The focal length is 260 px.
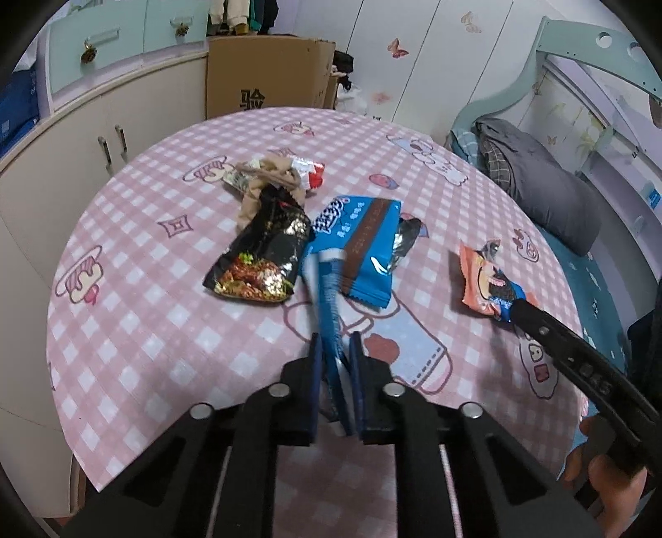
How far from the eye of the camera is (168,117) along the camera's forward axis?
2.075 ft

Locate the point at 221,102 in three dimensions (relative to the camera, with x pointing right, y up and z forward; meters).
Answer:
(-0.452, 0.709, 0.782)

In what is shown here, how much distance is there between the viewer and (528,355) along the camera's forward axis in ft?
0.515

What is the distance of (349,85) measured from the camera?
111.9 centimetres

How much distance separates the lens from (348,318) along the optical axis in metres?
0.149

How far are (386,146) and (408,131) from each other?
117mm

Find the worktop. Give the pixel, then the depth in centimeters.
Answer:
(137, 331), 11.3 centimeters

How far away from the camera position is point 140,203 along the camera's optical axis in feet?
0.559

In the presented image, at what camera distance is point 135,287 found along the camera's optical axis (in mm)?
128

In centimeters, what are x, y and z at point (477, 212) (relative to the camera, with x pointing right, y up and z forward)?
(17.5, 7.8, 26.7)

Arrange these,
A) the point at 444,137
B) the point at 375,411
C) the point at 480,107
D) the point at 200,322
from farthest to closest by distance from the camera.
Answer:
the point at 444,137 > the point at 480,107 > the point at 200,322 > the point at 375,411

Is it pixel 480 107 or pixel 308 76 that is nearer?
pixel 308 76

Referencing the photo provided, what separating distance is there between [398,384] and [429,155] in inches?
14.19

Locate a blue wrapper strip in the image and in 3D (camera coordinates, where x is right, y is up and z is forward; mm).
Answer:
[327, 298], at (-3, -11, 133)

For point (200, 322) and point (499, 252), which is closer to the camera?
point (200, 322)

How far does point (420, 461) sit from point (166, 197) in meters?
0.240

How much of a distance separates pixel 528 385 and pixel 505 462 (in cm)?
14.7

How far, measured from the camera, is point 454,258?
20.3 cm

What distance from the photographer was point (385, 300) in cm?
15.0
